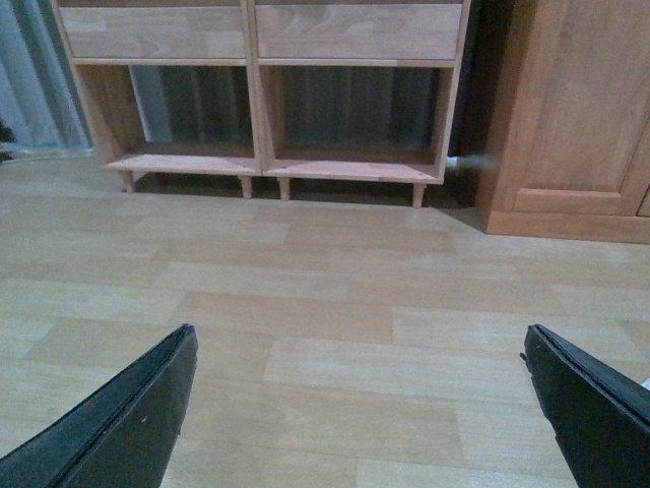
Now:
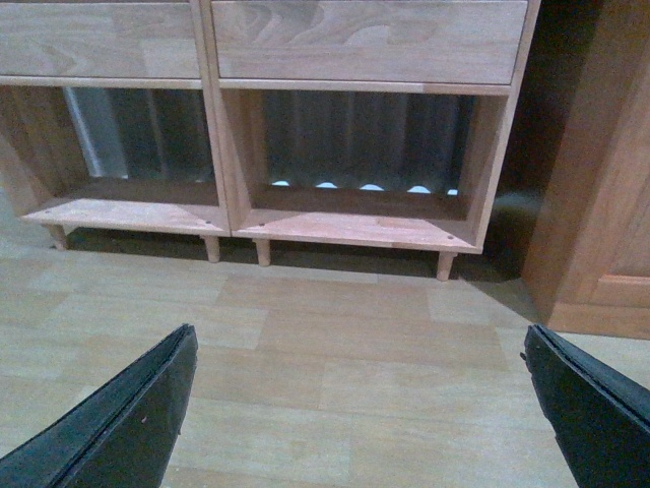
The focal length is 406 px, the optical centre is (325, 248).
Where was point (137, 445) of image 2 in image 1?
on the gripper
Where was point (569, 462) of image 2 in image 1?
on the gripper
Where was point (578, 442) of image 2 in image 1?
on the gripper
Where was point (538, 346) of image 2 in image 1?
on the gripper
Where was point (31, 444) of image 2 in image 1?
on the gripper
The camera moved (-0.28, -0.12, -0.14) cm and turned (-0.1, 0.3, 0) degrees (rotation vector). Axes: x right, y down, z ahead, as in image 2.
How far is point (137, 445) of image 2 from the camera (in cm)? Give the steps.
In image 1: it moves with the camera, so can't triangulate
Estimated depth ~ 7.5 cm
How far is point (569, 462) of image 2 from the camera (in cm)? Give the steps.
In image 1: it moves with the camera, so can't triangulate
Estimated depth ~ 8.6 cm
